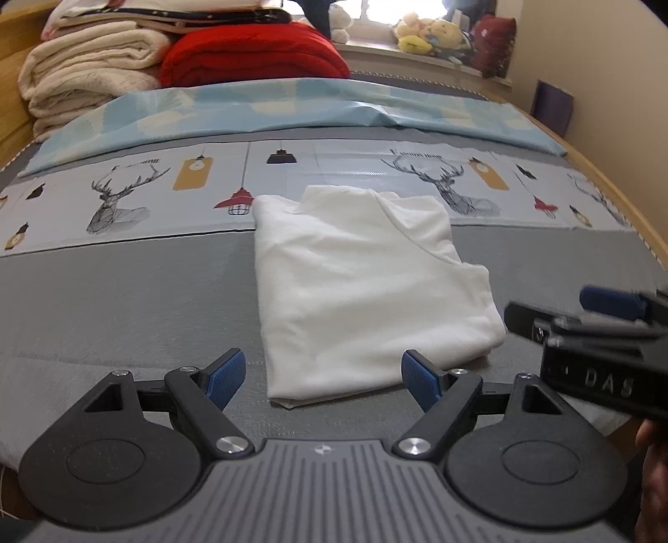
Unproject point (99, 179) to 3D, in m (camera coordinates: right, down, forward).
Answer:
(-0.482, -0.214, 0.514)

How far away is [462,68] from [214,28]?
1188 mm

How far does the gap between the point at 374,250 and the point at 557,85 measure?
1664mm

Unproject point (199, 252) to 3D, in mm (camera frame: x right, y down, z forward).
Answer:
(-165, -36, 386)

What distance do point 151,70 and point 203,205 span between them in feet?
2.249

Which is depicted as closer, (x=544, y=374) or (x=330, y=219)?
(x=544, y=374)

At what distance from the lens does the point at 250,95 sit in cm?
75.8

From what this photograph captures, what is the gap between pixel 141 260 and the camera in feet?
1.214

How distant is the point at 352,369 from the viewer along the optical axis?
27.1cm

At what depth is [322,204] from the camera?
40.6cm

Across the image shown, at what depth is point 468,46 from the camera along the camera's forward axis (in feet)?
3.841

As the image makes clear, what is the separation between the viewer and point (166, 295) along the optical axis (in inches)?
13.23

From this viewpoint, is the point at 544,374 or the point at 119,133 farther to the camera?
the point at 119,133

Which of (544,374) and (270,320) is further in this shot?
(270,320)

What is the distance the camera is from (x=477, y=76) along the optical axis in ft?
3.974

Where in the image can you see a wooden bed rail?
[626,201]

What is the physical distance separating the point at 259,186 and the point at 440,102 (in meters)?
0.771

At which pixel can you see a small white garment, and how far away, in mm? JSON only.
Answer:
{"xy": [359, 288], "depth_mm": 310}

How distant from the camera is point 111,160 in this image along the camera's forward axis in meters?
0.575
